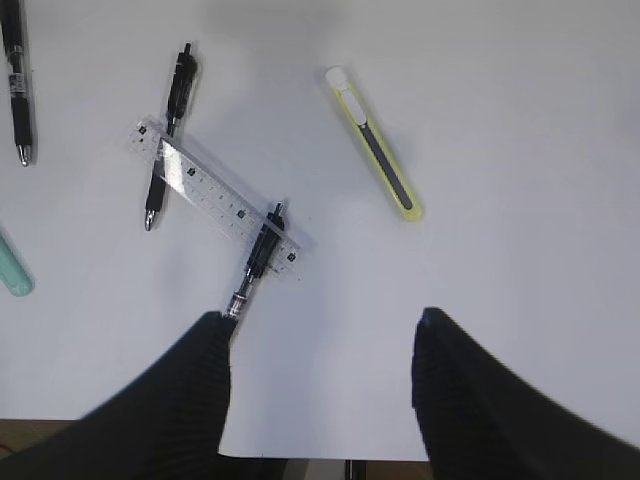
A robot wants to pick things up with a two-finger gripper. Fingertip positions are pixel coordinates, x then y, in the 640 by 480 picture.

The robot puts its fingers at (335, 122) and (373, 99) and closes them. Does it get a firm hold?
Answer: Yes

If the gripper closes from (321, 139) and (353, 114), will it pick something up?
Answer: No

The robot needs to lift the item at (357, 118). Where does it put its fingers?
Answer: [[341, 153], [399, 122]]

